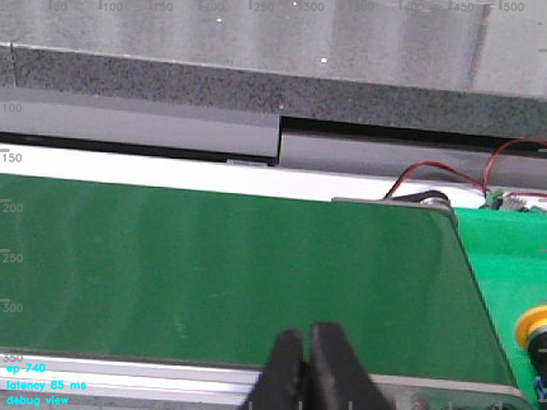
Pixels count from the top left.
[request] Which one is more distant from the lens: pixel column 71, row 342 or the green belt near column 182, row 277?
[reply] the green belt near column 182, row 277
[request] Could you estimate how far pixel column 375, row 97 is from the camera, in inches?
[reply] about 19.6 inches
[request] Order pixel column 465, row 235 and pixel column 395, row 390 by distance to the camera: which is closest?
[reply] pixel column 395, row 390
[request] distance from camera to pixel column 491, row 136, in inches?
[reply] about 20.5 inches
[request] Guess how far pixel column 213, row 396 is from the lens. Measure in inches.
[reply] about 10.4 inches
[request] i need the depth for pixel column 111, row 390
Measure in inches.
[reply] about 10.5 inches
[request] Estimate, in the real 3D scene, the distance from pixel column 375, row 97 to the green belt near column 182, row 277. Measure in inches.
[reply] about 10.0 inches
